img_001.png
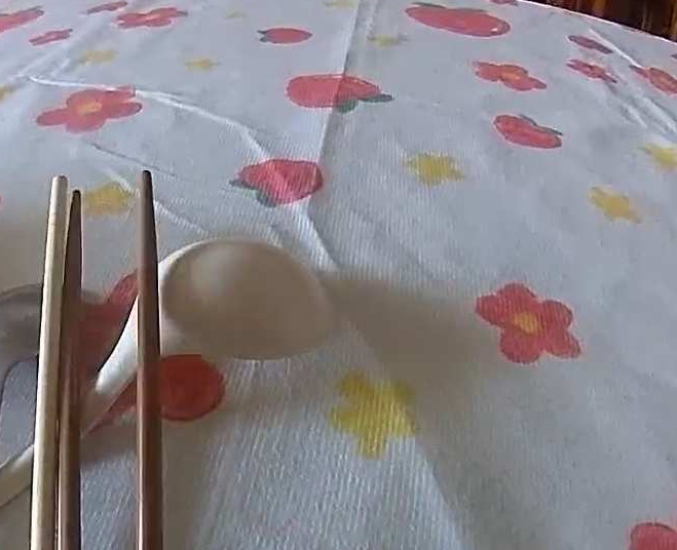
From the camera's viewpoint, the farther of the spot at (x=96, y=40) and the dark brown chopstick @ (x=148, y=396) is the spot at (x=96, y=40).
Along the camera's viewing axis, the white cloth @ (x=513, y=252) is 8.9 in out.
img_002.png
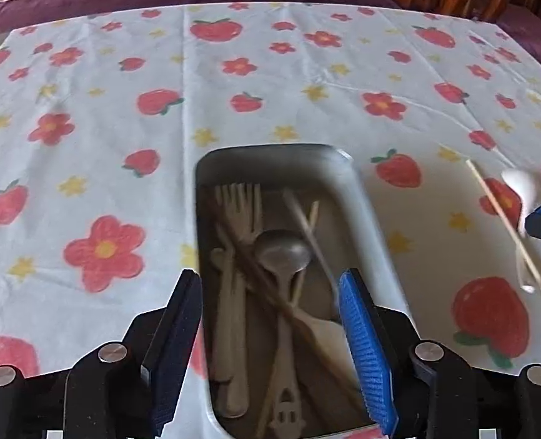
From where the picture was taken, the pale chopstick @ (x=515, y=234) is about 12.7 in away.
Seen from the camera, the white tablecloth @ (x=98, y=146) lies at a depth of 14.1 in.
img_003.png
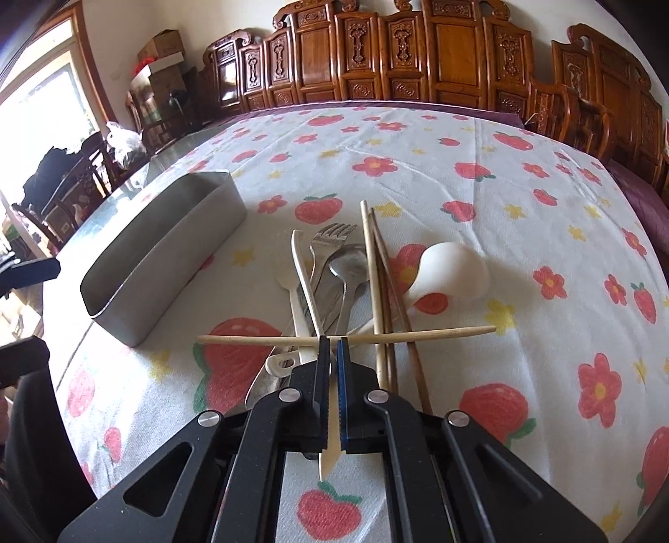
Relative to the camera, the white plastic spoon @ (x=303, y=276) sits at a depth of 7.0 in.
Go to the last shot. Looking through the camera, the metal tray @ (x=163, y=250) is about 7.5 in away.
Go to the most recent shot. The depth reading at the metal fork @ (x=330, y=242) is 8.0 in.
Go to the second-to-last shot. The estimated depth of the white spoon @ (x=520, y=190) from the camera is 13.3 in.
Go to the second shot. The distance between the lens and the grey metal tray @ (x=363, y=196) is 10.7 in.
